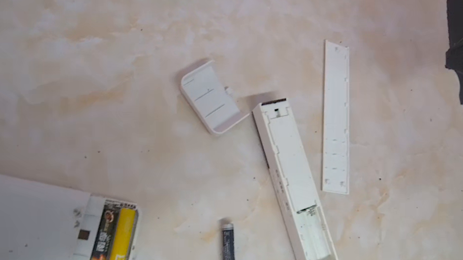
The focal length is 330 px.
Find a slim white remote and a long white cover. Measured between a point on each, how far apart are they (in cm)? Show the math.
Slim white remote: at (294, 186), depth ≈ 27.6 cm
Long white cover: at (336, 114), depth ≈ 33.3 cm
Gap in the image plane ≈ 7.9 cm
Depth gap = 33.3 − 27.6 = 5.7 cm
Total distance = √(gap in the image plane² + depth gap²) = √(7.9² + 5.7²) = 9.7 cm
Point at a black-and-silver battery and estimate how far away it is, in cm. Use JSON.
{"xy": [227, 249], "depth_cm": 26.1}
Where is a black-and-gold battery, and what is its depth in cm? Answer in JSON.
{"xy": [99, 245], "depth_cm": 22.6}
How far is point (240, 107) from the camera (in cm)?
29.8
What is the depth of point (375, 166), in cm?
34.1
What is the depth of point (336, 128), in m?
0.33
